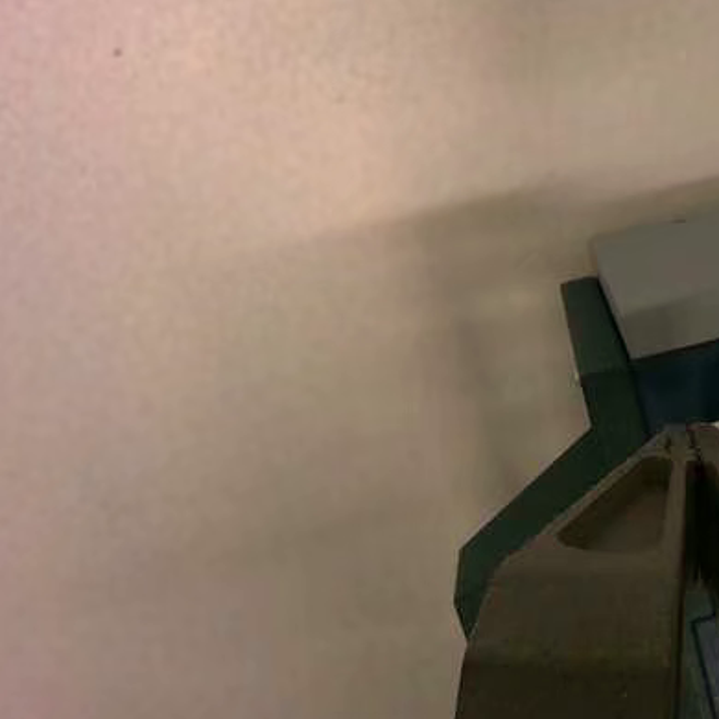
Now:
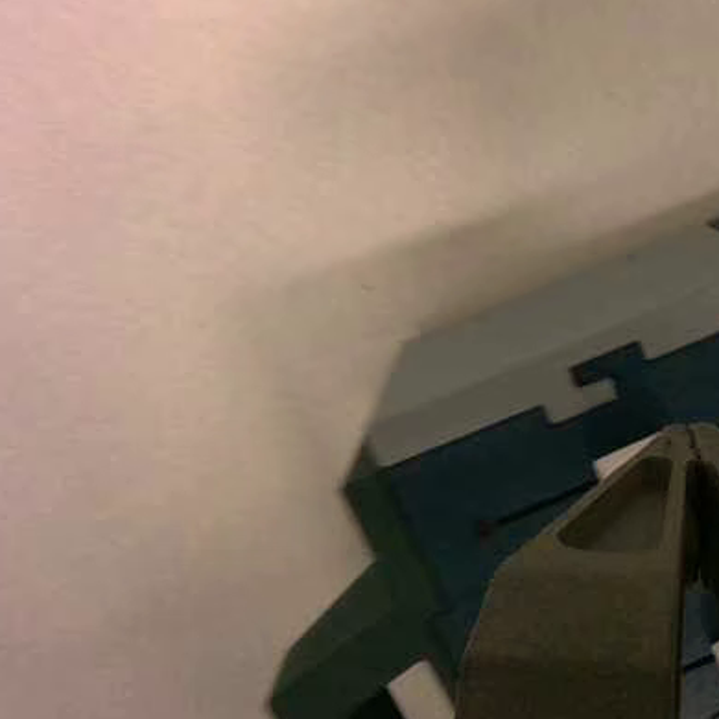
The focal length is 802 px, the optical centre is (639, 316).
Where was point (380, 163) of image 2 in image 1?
[589, 38]
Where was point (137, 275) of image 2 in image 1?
[309, 123]
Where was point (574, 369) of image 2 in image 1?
out of view
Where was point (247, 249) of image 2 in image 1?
[432, 112]
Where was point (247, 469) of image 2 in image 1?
[391, 352]
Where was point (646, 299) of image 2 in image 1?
out of view
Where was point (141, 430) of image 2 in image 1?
[286, 294]
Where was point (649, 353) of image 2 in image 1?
out of view
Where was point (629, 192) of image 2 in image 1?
out of view
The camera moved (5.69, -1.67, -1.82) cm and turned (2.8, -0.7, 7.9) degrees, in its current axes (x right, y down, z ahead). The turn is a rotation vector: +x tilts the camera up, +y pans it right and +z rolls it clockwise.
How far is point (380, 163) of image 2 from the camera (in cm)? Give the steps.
In image 1: (589, 38)
Lens distortion: small
Corrected for the turn = (589, 38) rotated by (-2.8, 0.7, -7.9) degrees = (565, 90)
Disparity in x = 565 - 380 = 185 px
Pixels from centre = 565 - 639 = -74 px
Depth = (focal length * move right - pixels from centre * move ahead) / disparity = (802 * 5.69 - (-74) * (-1.82)) / 185 = (4563.38 - 134.68) / 185 = 4428.7 / 185 = 23.9 cm
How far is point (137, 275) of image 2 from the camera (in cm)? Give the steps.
In image 1: (309, 123)
Lens distortion: small
Corrected for the turn = (309, 123) rotated by (-2.8, 0.7, -7.9) degrees = (303, 210)
Disparity in x = 303 - 137 = 166 px
Pixels from centre = 303 - 639 = -336 px
Depth = (focal length * move right - pixels from centre * move ahead) / disparity = (802 * 5.69 - (-336) * (-1.82)) / 166 = (4563.38 - 611.52) / 166 = 3951.86 / 166 = 23.8 cm
